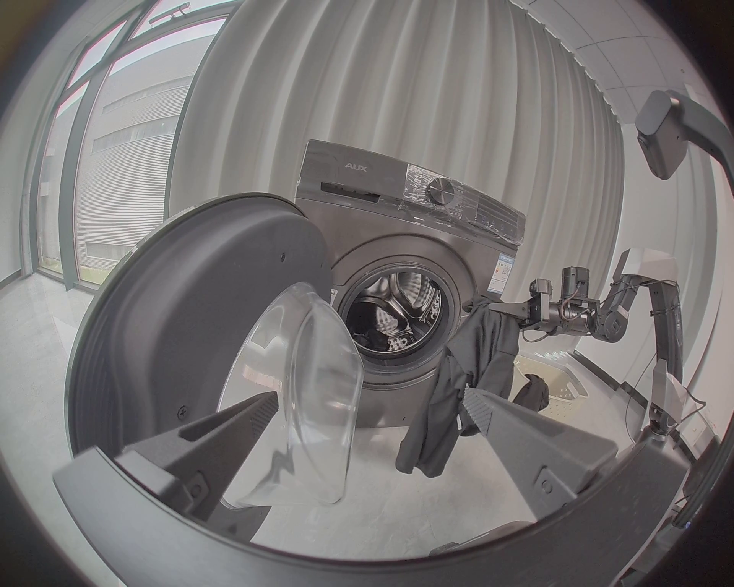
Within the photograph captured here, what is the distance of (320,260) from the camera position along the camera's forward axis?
0.879 feet

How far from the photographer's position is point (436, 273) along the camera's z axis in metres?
0.461

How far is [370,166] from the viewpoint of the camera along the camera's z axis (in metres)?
0.352

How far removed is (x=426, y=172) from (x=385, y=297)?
50.5 cm

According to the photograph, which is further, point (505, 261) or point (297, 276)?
point (505, 261)

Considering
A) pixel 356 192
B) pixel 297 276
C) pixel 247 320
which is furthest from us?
pixel 356 192

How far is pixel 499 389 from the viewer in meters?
0.305

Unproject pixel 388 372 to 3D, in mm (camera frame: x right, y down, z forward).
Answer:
(64, 234, 557)

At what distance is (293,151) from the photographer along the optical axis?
0.631 metres

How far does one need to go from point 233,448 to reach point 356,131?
93.2cm

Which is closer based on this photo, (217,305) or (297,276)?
(217,305)

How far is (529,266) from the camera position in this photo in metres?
0.976

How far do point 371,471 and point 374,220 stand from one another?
2.372 ft

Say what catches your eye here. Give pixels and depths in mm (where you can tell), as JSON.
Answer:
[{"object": "window", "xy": [114, 153]}, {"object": "open door", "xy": [198, 305], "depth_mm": 77}]

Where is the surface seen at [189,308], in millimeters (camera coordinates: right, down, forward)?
(-79, 7, 71)

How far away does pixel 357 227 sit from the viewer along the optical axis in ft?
1.300

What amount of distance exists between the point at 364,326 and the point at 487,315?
1.809ft

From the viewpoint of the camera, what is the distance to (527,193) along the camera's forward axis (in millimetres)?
812
